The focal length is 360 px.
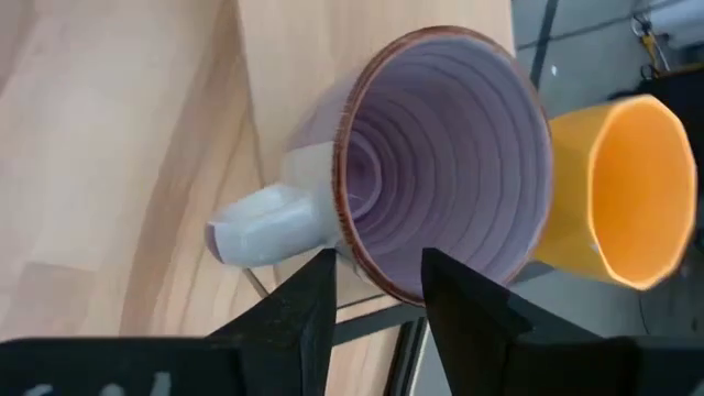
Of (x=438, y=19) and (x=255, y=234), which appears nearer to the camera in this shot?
(x=255, y=234)

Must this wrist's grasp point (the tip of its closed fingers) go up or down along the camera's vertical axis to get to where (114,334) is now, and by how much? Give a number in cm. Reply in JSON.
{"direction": "down", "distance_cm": 8.9}

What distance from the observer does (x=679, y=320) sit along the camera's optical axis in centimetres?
209.0

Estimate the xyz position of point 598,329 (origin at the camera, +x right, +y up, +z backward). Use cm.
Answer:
(127.2, -65.7, -179.9)

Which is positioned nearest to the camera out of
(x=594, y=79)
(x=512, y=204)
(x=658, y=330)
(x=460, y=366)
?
(x=460, y=366)

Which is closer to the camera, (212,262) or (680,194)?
(680,194)

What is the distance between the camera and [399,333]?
0.405 m

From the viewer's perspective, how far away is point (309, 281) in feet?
0.263

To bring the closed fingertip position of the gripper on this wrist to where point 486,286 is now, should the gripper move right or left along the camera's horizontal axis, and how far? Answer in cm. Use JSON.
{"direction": "right", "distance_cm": 2.0}

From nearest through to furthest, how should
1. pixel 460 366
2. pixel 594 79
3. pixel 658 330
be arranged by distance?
pixel 460 366 → pixel 594 79 → pixel 658 330

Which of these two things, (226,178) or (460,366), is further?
(226,178)

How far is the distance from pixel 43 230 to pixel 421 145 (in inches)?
11.19

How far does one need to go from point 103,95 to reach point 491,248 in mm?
303

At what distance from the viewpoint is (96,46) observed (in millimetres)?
274

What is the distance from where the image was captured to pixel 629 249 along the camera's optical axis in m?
0.179

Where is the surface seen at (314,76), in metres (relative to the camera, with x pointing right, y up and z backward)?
(-0.020, 0.070, -0.200)

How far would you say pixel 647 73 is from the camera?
204.8cm

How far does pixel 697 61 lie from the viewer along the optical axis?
2.116m

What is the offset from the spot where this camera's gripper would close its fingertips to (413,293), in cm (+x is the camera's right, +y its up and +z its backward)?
(0.8, -0.9, 0.4)

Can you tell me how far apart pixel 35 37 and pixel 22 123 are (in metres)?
0.064

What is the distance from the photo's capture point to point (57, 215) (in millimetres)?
266

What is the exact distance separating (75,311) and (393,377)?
1.023 feet

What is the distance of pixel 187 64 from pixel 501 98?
272 mm

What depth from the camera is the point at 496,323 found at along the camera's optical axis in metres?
0.064

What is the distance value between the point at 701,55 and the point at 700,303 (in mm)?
1508

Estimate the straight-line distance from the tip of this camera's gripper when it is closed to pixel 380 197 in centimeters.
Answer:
6.8

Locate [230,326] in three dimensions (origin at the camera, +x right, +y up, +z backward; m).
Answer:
(-0.020, -0.021, -0.061)
